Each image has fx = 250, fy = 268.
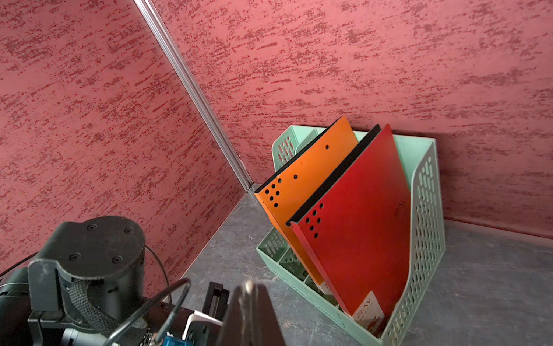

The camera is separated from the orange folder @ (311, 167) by 48.3 cm.
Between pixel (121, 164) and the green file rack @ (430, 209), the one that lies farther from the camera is pixel (121, 164).
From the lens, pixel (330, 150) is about 50.2 cm away.
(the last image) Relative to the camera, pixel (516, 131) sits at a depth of 45.2 cm.
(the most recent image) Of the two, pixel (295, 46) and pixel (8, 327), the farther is pixel (295, 46).
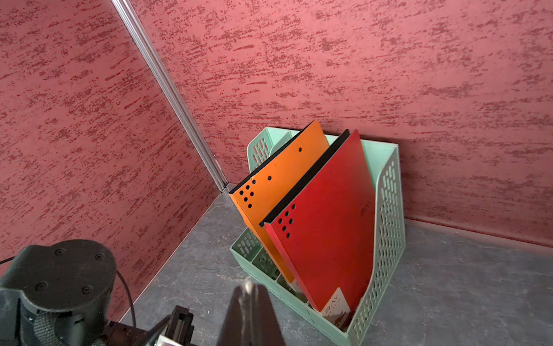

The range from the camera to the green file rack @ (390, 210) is 49.4 cm.
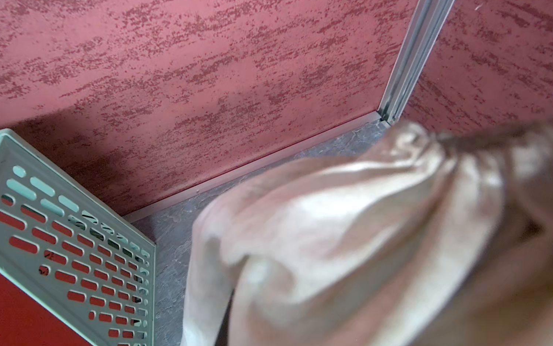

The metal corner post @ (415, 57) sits 44.5 cm from the camera.
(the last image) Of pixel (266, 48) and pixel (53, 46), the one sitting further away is pixel (266, 48).
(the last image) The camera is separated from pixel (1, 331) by 18.3 cm.
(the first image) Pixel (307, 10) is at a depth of 47.4 cm.
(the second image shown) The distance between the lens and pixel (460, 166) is 53.3 cm.
